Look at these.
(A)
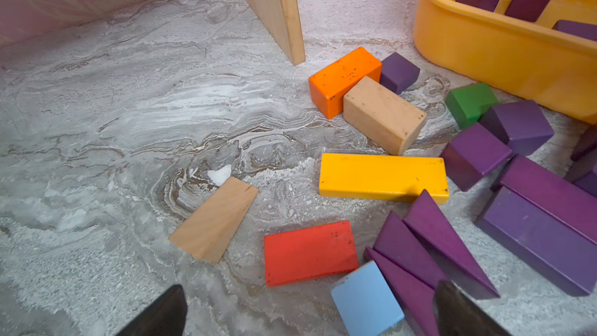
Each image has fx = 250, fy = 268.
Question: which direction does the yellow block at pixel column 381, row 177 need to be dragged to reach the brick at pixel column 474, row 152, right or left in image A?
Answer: right

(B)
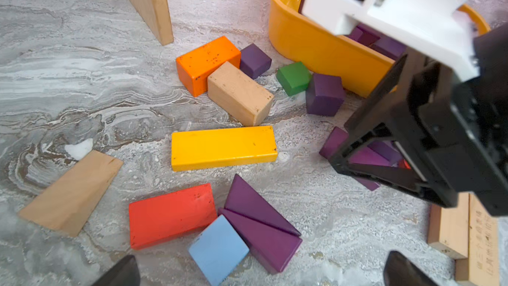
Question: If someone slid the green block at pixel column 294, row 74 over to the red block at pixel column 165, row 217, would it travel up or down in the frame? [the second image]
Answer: down

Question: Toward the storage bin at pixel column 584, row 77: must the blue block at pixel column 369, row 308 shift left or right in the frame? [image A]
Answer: right

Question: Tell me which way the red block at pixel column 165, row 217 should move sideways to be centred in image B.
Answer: right

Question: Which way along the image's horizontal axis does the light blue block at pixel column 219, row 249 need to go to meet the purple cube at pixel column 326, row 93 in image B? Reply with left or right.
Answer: right

